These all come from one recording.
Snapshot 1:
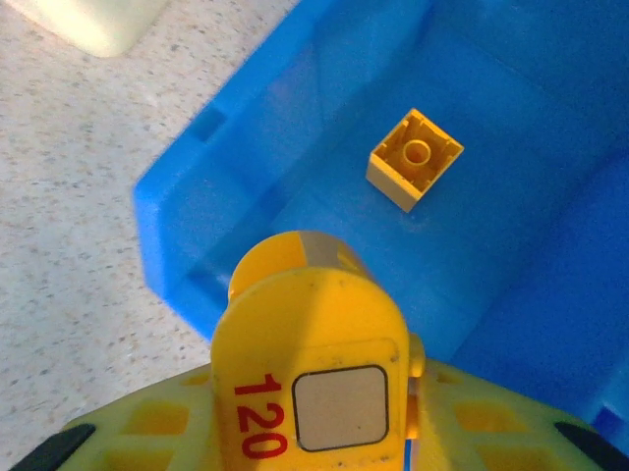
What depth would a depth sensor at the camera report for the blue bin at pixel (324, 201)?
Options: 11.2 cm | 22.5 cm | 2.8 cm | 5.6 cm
22.5 cm
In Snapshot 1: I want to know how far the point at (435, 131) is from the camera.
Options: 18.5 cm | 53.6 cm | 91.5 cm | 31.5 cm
18.5 cm
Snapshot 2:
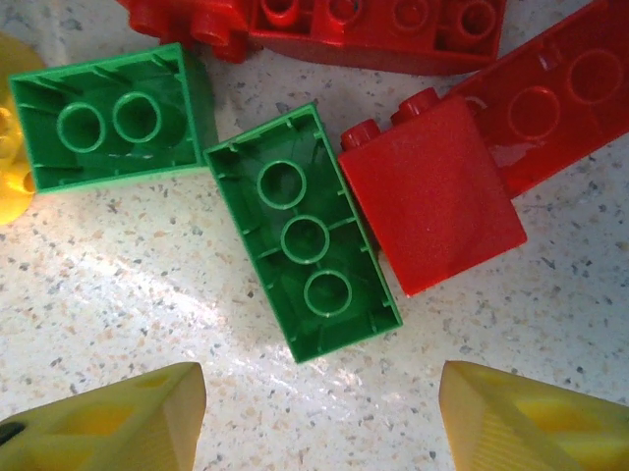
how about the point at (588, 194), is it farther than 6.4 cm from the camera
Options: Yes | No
Yes
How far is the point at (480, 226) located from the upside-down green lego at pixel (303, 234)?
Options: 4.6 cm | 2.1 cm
4.6 cm
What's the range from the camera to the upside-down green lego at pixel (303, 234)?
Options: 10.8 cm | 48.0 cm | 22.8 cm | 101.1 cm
10.8 cm
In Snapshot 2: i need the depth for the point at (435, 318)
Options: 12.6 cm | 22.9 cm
12.6 cm
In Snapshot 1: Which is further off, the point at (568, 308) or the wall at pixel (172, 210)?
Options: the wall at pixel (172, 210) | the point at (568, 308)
the point at (568, 308)
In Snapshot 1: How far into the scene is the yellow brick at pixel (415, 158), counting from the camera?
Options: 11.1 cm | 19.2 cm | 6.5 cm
19.2 cm
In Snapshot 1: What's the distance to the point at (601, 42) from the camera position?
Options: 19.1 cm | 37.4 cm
19.1 cm
